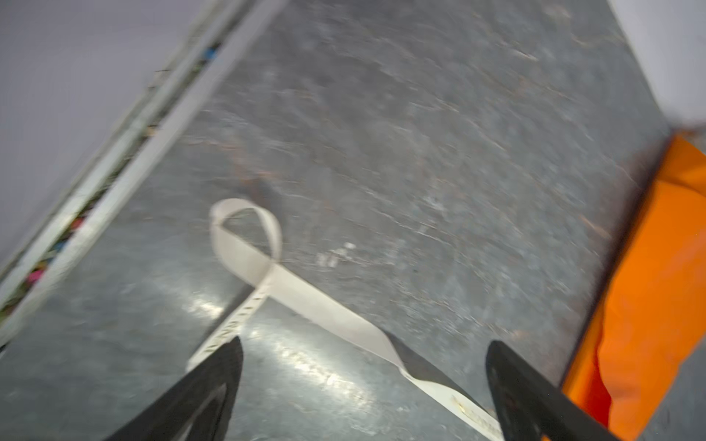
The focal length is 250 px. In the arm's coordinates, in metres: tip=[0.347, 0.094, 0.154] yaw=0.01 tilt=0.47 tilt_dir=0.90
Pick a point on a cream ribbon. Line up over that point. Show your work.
Cream ribbon: pixel (258, 268)
Going straight down, the gripper lands at: (306, 259)
Offset right in the image ≈ -0.042 m
Offset up in the image ≈ -0.005 m
Image right, in the arm's axes = (cos(yaw), sin(yaw)) = (cos(0.01), sin(0.01)) = (1.000, 0.010)
Image up, in the arm's axes = (-sin(yaw), cos(yaw)) = (-0.010, 1.000)
Move = offset right · image right + offset up · image up = -0.042 · (1.000, 0.010) + (-0.005) · (-0.010, 1.000) = (-0.042, -0.005) m
Goal = tip + move = (0.347, 0.094) + (-0.042, -0.005) = (0.305, 0.089) m
Length of the move = √((-0.042)² + (-0.005)²) = 0.042 m
Lined up already (within 0.02 m)? 0.042 ≥ 0.02, so no
